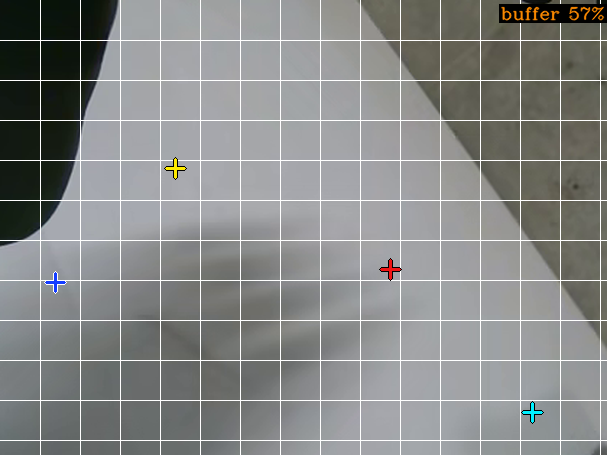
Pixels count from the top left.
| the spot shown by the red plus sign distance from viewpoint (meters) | 0.376 |
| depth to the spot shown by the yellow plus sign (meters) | 0.294 |
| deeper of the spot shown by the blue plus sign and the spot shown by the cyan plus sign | spot shown by the cyan plus sign |
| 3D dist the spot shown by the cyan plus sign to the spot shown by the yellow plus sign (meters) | 0.292 |
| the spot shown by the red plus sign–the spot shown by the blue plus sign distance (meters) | 0.218 |
